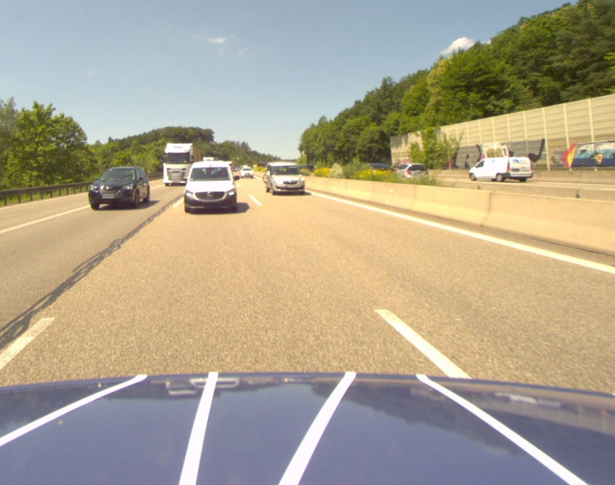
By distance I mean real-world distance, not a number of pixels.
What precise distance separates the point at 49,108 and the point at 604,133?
4260 cm

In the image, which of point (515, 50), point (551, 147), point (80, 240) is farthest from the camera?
point (515, 50)

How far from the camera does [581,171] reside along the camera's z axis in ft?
113

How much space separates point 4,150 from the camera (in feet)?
101

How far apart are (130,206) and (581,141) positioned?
32.5 m

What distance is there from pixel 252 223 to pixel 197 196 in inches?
89.8

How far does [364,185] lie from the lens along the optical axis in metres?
18.2

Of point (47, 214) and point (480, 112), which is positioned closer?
point (47, 214)

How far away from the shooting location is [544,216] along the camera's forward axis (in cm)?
893

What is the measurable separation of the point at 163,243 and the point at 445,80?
52.2m

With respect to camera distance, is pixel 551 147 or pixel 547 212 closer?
pixel 547 212

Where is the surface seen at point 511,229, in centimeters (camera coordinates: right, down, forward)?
(407, -39, 978)

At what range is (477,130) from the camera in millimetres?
44931

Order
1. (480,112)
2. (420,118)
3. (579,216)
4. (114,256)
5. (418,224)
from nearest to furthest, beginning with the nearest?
1. (114,256)
2. (579,216)
3. (418,224)
4. (480,112)
5. (420,118)

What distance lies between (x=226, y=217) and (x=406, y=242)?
5970mm

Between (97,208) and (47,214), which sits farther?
(97,208)

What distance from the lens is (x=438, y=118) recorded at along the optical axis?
54.1 meters

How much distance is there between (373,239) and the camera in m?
9.66

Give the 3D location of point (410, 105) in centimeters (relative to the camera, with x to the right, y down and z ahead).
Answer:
(1409, -1984, 6060)

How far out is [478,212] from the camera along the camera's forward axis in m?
10.9

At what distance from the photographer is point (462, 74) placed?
50.1 meters

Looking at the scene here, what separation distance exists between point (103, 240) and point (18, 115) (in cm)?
3132

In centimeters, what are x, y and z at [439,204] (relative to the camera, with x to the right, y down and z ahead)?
(349, -114, 1249)
